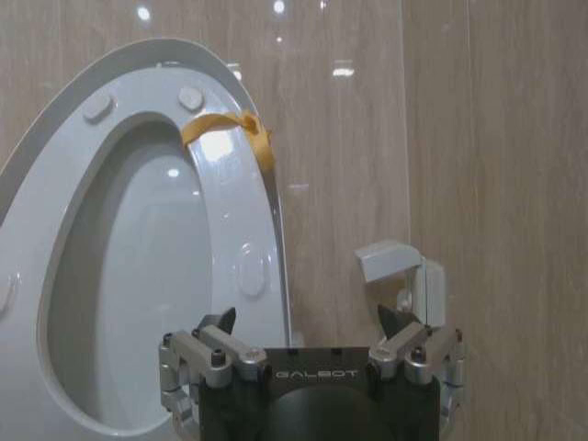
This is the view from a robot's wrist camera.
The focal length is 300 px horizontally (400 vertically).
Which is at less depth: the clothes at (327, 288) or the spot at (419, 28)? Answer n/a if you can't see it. n/a
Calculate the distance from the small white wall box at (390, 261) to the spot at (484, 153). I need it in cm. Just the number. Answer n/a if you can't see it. 19.1
